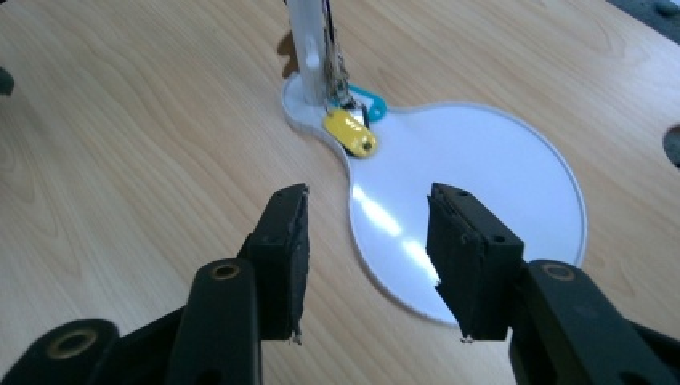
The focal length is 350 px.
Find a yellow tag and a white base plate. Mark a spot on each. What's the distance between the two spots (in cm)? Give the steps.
Yellow tag: at (350, 133), depth ≈ 26.6 cm
White base plate: at (497, 175), depth ≈ 26.1 cm
Gap in the image plane ≈ 11.5 cm
Depth gap = 26.6 − 26.1 = 0.5 cm
Distance = √(gap in the image plane² + depth gap²) = √(11.5² + 0.5²) = 11.5 cm
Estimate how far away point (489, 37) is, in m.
0.32
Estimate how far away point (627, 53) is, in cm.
30.6
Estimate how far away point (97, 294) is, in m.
0.25
